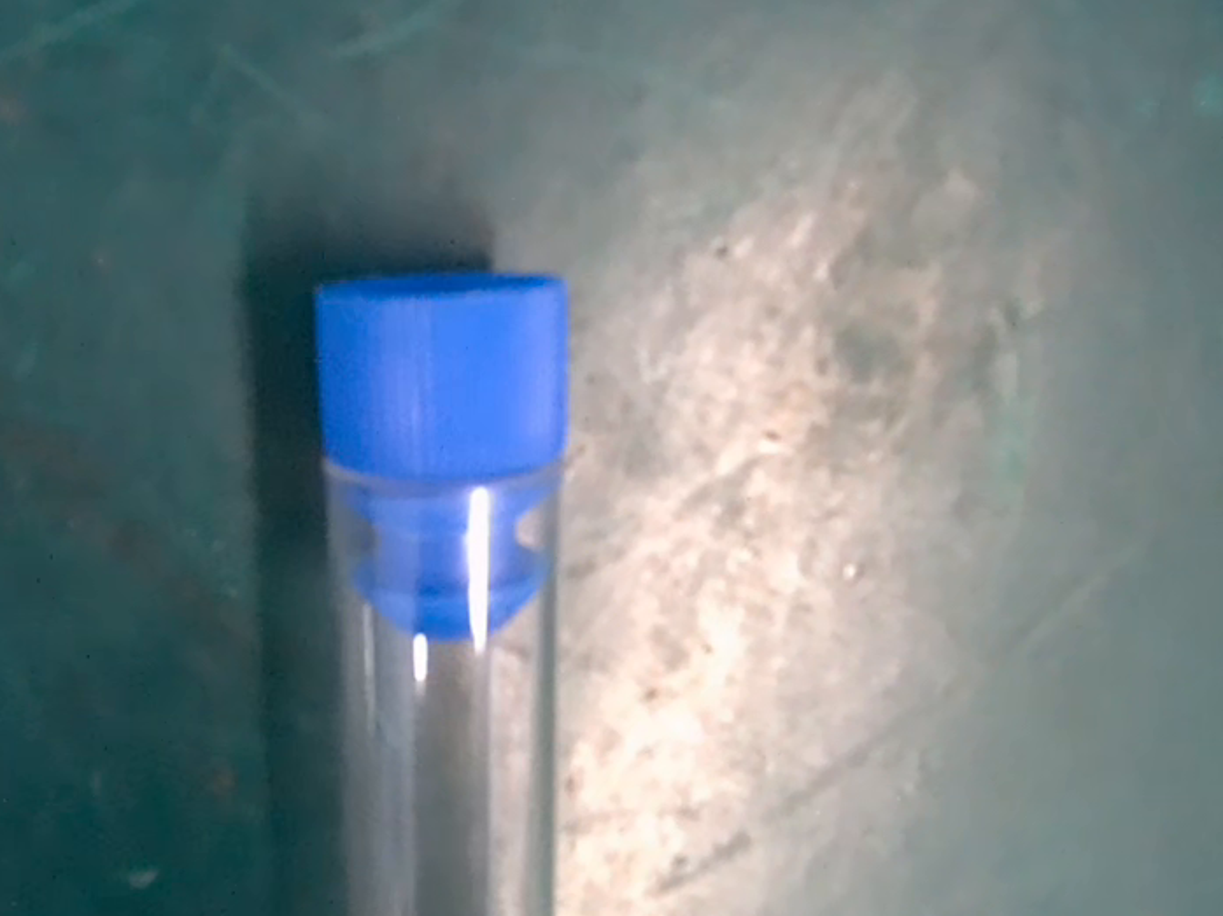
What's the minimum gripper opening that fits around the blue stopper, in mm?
Roughly 16 mm.
